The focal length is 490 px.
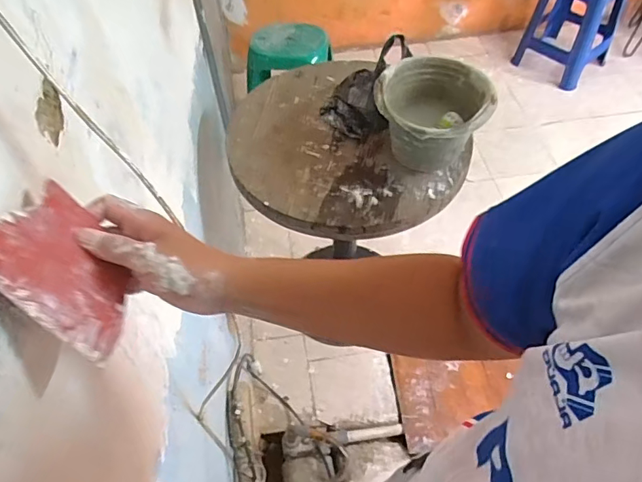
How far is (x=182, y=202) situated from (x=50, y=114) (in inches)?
22.00

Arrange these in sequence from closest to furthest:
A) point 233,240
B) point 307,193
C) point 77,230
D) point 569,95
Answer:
point 77,230, point 307,193, point 233,240, point 569,95

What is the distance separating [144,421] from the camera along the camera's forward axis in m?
0.60

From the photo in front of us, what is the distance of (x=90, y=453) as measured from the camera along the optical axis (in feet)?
1.43

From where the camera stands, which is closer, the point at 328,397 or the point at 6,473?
the point at 6,473

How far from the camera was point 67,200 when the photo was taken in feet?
1.30

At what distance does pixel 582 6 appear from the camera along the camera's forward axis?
2.41 meters

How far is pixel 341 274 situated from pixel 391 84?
75.2 centimetres

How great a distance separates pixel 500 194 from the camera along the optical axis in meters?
2.11

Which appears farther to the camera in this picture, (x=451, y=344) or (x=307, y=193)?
(x=307, y=193)

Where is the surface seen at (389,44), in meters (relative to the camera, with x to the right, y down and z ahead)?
(0.159, -0.452, 1.138)

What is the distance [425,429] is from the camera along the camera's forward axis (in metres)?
1.50

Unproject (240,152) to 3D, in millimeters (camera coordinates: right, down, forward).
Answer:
(-188, -205, 1149)

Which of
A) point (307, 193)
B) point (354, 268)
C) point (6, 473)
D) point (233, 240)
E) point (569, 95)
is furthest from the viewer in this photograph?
point (569, 95)

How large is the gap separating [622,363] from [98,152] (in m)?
0.57

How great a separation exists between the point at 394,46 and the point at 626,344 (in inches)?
41.98

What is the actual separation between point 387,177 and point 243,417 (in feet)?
2.06

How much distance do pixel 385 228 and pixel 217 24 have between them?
2.00 meters

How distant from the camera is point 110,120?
0.62 meters

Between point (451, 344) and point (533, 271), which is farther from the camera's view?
point (451, 344)

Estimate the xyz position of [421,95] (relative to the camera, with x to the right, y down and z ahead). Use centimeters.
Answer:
(23.1, -33.4, 113.2)

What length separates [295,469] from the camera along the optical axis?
4.643 ft

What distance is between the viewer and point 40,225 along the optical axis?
0.37m
